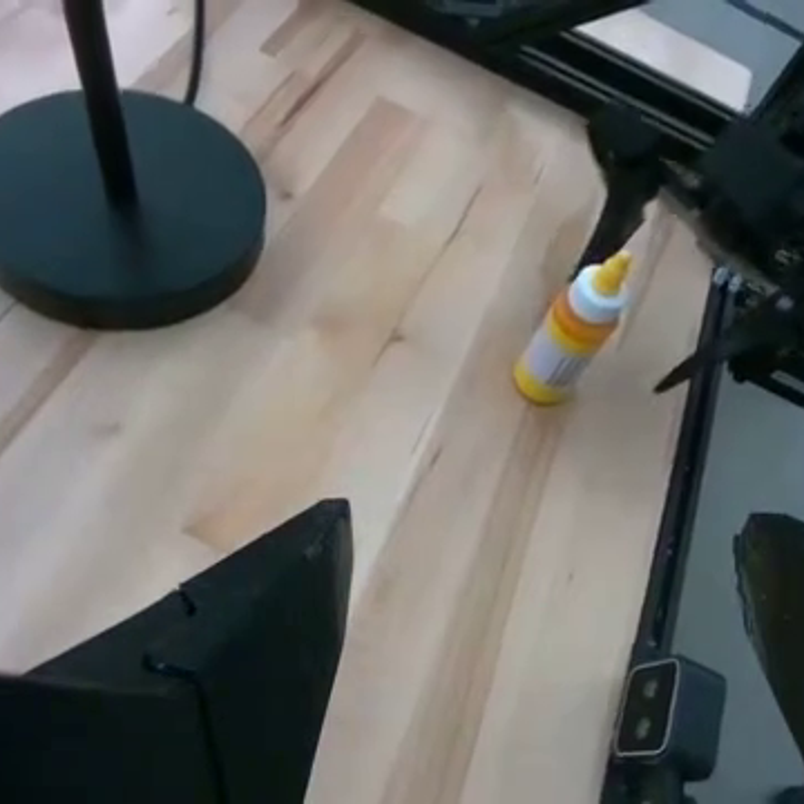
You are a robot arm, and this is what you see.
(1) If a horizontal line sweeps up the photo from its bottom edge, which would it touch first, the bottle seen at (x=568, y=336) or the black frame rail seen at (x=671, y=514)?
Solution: The black frame rail.
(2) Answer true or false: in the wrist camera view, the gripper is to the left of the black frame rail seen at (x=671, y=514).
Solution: True.
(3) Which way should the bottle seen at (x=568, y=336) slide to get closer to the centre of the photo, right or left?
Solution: Left.
